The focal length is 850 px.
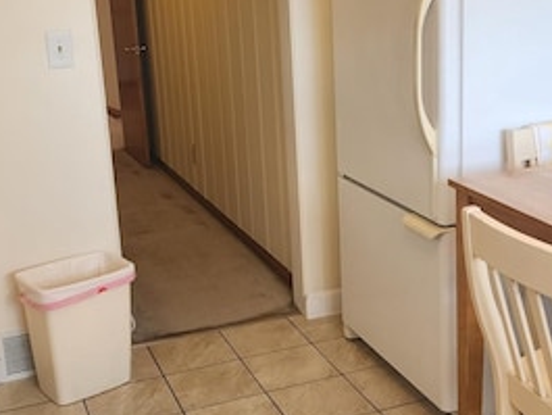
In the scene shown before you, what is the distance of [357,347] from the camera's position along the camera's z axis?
345 cm

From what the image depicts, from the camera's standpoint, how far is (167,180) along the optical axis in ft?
20.4

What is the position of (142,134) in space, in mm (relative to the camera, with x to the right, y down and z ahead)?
(-1016, -564, 6581)

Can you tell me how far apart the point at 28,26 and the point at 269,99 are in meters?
1.22

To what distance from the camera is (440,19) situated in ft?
7.94

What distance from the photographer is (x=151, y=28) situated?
6092mm

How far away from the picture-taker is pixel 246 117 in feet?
14.2

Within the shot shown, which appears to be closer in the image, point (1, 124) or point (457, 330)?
point (457, 330)

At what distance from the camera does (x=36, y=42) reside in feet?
10.2

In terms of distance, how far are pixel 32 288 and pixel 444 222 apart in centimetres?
150

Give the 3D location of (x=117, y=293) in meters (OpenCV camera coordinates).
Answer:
(-0.57, 0.31, 3.16)

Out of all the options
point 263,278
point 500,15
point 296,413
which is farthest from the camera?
point 263,278

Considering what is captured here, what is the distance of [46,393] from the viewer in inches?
127

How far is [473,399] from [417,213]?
0.61 metres

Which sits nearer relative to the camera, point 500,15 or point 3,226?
point 500,15

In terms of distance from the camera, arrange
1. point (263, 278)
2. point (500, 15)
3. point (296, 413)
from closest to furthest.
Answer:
point (500, 15) → point (296, 413) → point (263, 278)

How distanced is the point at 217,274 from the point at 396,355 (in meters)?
1.47

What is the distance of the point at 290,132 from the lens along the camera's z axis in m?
3.52

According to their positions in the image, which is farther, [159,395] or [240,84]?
[240,84]

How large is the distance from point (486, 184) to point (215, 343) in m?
1.66

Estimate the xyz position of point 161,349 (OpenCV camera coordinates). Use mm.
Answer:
(-463, 574, 3545)

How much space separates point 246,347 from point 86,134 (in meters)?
1.06

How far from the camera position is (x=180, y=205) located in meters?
5.56
